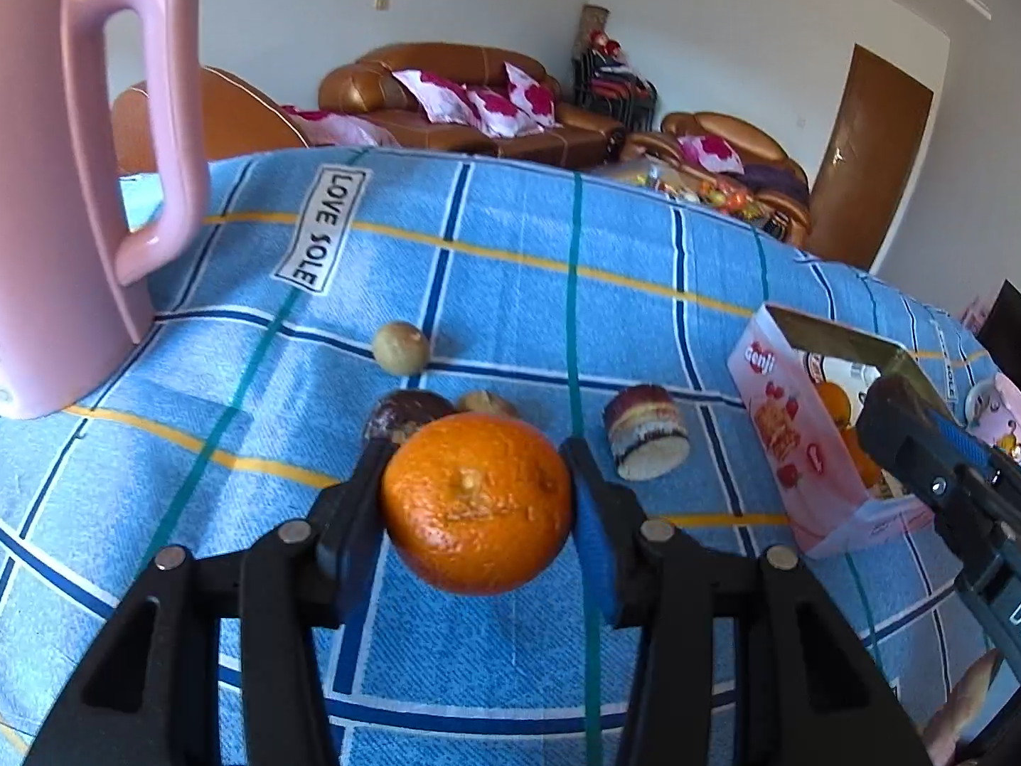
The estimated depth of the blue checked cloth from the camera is 17.5 centimetres.
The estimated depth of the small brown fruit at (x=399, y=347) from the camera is 19.5 centimetres.
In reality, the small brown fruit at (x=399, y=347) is 2.7 centimetres wide.
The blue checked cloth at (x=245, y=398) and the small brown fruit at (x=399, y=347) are 7.5 centimetres apart.
